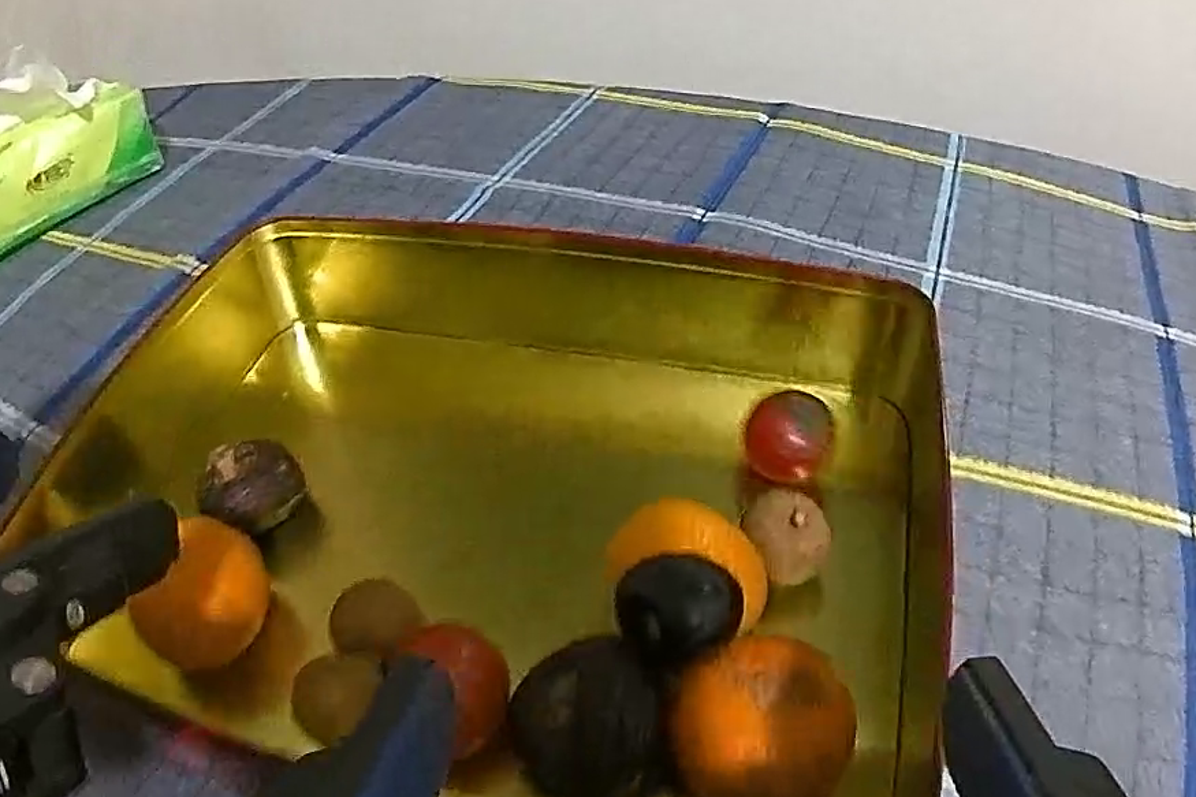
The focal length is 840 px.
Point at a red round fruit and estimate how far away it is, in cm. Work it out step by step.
Pixel: (789, 431)
Edges: (744, 437), (833, 437)
Apparent span = 833 − 744 = 89 px
Physical span ≈ 2.6 cm
Depth = focal length × physical span / apparent span = 840 × 2.6 / 89 = 24.5 cm
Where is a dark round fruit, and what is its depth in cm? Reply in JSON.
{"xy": [584, 727], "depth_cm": 17.1}
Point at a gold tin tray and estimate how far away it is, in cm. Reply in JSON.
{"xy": [479, 394], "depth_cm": 27.5}
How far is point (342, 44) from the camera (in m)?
0.60
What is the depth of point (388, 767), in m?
0.08
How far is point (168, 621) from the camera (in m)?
0.18
